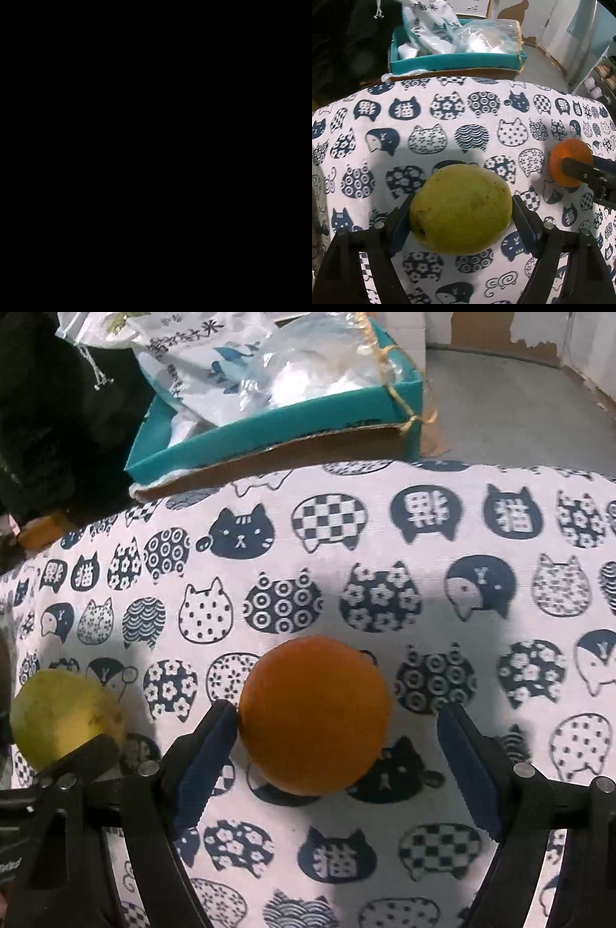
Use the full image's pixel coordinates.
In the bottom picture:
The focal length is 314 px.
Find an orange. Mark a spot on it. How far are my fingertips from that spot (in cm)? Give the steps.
Where the fingertips would meet: at (340, 711), depth ≈ 12.9 cm
Orange: at (313, 717), depth ≈ 11.1 cm
Forward = object depth - fingertip depth = 11.1 - 12.9 = -1.8 cm
Right of the fingertips ≈ -1.0 cm
Down from the fingertips ≈ -0.3 cm
Distance = √(forward² + right² + down²) = √((-1.8)² + (-1.0)² + (-0.3)²) = 2.1 cm
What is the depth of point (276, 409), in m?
0.249
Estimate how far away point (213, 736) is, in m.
0.093
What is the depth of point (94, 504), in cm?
54.1
